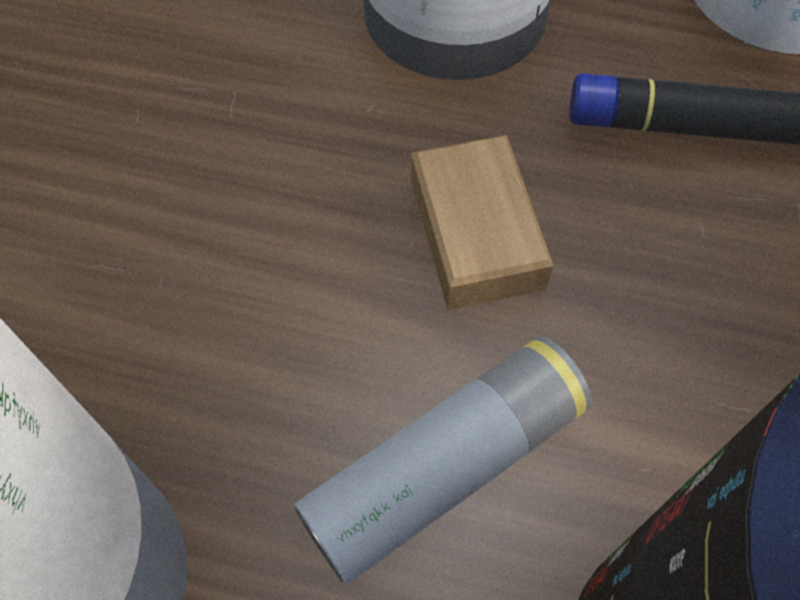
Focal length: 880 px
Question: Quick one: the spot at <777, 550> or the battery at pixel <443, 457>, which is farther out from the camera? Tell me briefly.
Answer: The battery at pixel <443, 457>, I'd say.

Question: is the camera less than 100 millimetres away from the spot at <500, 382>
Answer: No.

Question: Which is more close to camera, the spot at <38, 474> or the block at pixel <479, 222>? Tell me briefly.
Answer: The spot at <38, 474>, it seems.

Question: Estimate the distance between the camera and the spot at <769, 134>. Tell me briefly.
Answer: Estimated at 247 millimetres.

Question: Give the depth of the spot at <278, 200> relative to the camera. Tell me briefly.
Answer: Maybe 247 millimetres.

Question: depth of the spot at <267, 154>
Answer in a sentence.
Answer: The depth is 254 millimetres.

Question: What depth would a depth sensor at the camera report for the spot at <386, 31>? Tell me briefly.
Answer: Roughly 262 millimetres from the viewpoint.

